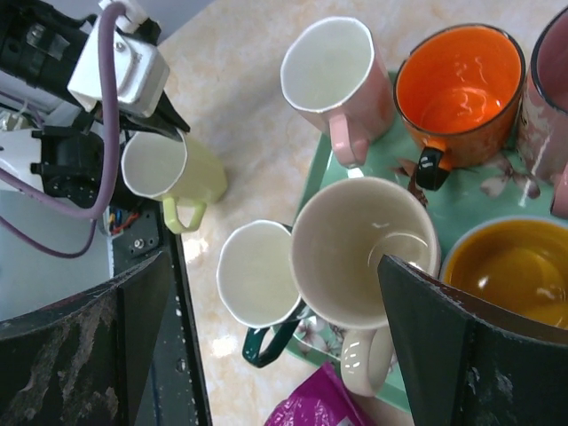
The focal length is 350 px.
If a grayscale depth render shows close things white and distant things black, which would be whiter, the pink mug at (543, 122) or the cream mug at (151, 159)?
the pink mug

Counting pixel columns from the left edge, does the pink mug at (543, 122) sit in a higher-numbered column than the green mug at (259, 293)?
yes

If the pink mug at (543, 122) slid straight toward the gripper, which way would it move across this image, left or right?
left

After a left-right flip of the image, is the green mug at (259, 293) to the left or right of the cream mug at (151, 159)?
left

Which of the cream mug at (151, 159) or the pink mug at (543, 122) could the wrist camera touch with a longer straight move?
the cream mug

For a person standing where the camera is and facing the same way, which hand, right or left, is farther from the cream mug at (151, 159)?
right

